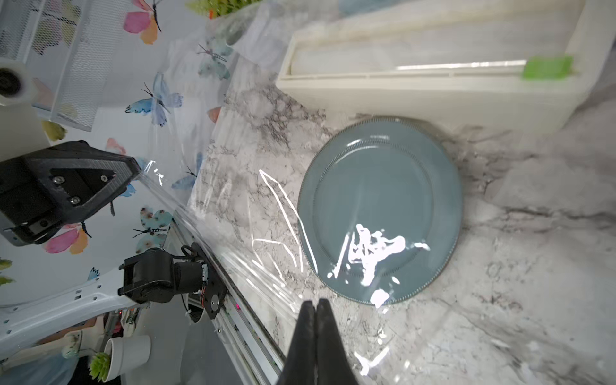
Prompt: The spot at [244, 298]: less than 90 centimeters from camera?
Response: Yes

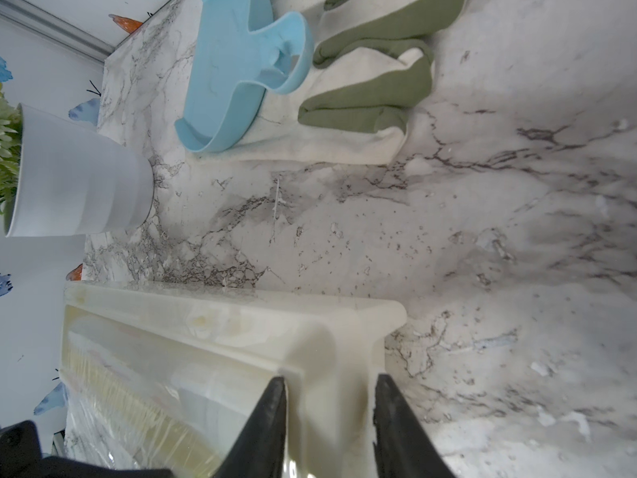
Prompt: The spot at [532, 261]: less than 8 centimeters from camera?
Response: No

